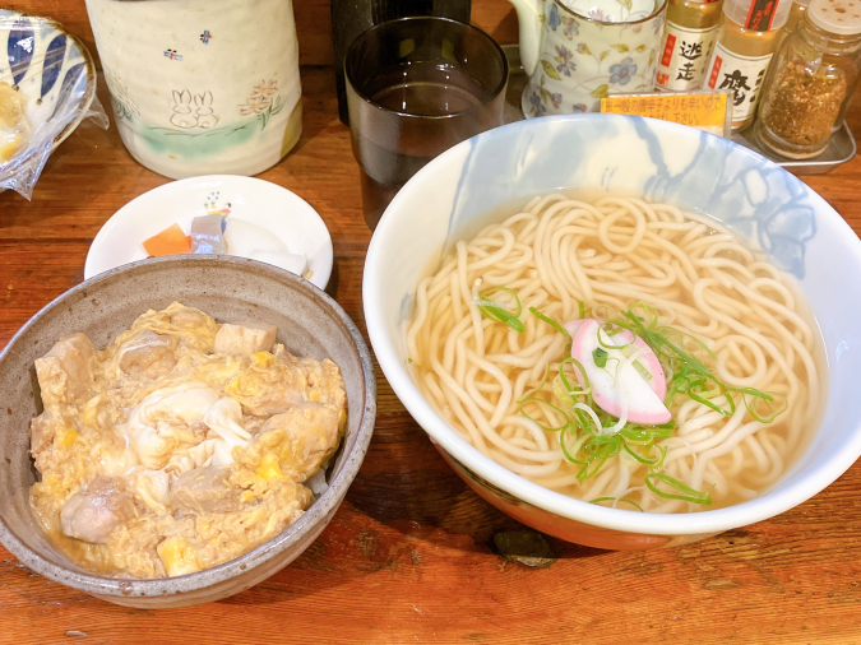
Input: Camera-wise, the metal tray located at (745, 139) or the green onion garnish located at (679, 487), which is closer? Reply in plain English.
Output: Of the metal tray located at (745, 139) and the green onion garnish located at (679, 487), nearest the camera position is the green onion garnish.
Input: I'd like to know the distance between the drinking glass located at (416, 97) and the green onion garnish located at (679, 487). Reply in plain English.
Output: Taking depth into account, the drinking glass located at (416, 97) and the green onion garnish located at (679, 487) are 21.6 centimetres apart.
Input: Work out how far the spot at pixel (305, 259) is from the camera's viewpoint. Reply in plain English.
Output: The camera depth at the spot at pixel (305, 259) is 46.4 centimetres.
Input: Where along the depth axis is the drinking glass located at (416, 97), counting from the camera? Reply in plain English.
Output: The camera sees the drinking glass located at (416, 97) at a depth of 47.1 centimetres.
Input: The spot at pixel (46, 344) or the spot at pixel (69, 87), farther from camera? Reply in plain English.
Output: Of the pair the spot at pixel (46, 344) and the spot at pixel (69, 87), the one farther out is the spot at pixel (69, 87).
